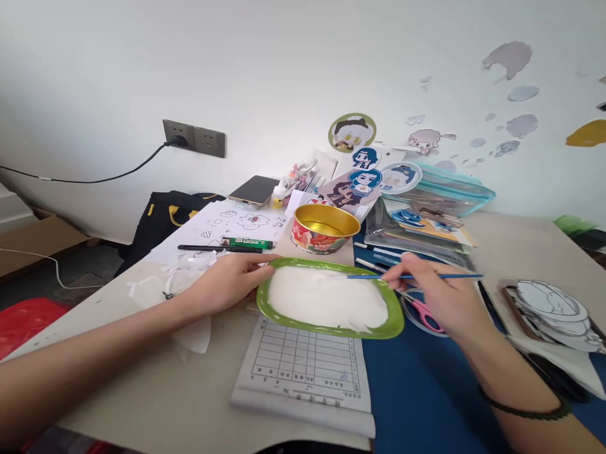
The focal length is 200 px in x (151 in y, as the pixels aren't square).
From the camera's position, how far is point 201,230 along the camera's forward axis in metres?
0.351

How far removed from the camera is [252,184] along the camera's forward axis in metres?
0.483

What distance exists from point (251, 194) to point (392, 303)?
390mm

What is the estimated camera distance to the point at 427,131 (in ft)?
1.501

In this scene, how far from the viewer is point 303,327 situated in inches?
8.30

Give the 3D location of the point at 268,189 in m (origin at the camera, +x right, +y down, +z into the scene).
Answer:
(-0.089, -0.130, 0.504)

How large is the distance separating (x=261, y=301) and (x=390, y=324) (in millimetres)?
148

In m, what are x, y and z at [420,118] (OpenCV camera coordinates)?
(0.255, -0.315, 0.443)

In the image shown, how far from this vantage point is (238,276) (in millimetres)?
207

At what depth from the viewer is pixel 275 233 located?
38.9 centimetres

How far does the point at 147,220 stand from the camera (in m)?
0.657

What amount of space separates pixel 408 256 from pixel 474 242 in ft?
0.900

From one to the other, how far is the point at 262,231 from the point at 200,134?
41.4 cm

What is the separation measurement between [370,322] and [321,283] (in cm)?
7.8

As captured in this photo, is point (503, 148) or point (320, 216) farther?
point (503, 148)

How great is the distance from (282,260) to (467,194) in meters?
0.440

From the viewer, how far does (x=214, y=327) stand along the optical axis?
0.725 feet

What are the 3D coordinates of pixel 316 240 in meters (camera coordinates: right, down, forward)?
(0.019, 0.026, 0.299)

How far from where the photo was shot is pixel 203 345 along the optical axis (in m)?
0.183
